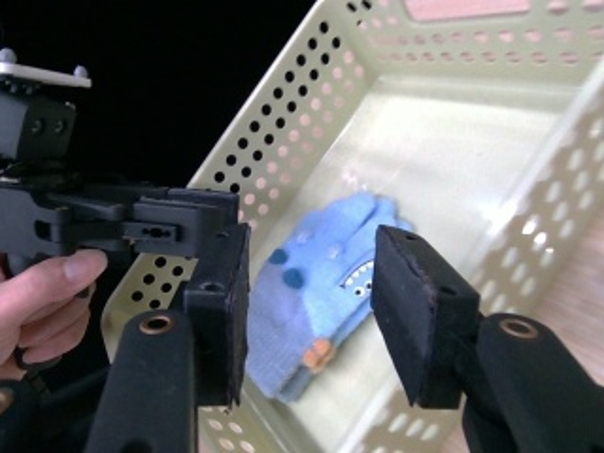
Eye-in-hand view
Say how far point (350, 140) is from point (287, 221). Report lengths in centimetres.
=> Looks like 8.2 cm.
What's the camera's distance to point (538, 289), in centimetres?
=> It's about 18.9 cm away.
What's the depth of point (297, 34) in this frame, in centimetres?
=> That's 29.5 cm.
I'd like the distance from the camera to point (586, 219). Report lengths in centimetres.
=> Depth: 19.3 cm.
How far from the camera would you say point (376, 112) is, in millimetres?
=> 328 mm or so.
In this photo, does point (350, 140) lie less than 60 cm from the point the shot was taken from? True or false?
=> True
